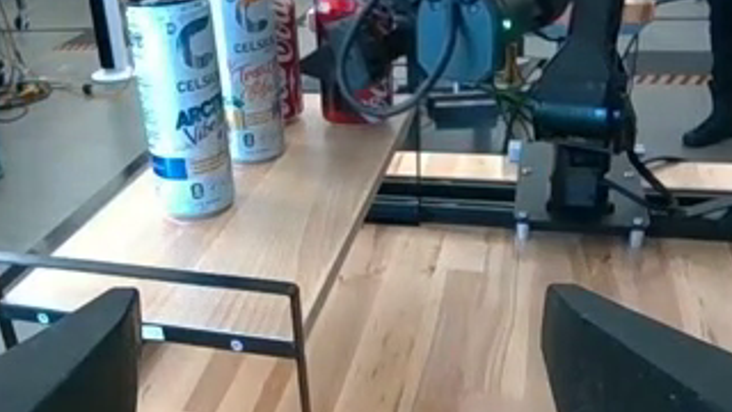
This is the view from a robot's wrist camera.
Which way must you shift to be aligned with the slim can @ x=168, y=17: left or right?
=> Should be left.
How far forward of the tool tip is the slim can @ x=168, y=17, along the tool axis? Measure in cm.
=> 38.8 cm forward.
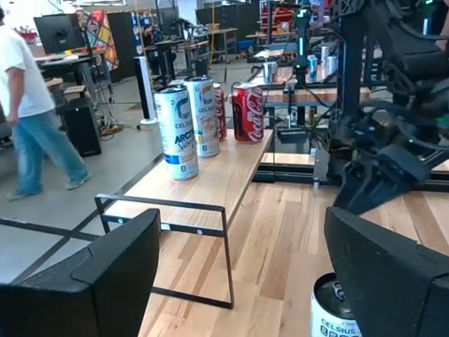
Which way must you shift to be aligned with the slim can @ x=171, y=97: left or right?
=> Should be left.
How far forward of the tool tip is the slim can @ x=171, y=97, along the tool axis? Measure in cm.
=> 38.8 cm forward.
